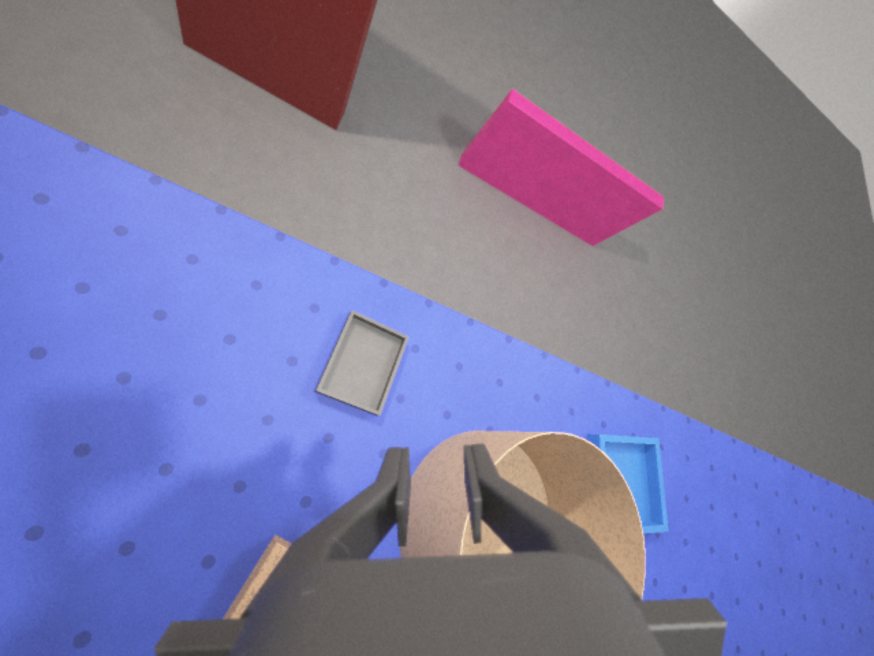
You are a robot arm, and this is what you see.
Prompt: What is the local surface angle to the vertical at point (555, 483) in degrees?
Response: Roughly 0°

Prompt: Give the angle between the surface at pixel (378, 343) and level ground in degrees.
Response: Roughly 0°

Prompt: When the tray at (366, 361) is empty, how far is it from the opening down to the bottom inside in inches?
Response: Roughly 0.4 inches

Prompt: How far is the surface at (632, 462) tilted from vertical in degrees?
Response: Roughly 90°

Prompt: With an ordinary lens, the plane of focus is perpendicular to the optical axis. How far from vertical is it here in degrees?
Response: Roughly 61°

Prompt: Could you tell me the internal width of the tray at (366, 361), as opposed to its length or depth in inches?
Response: Roughly 2.2 inches

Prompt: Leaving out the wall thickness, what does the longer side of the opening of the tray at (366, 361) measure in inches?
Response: Roughly 3.0 inches

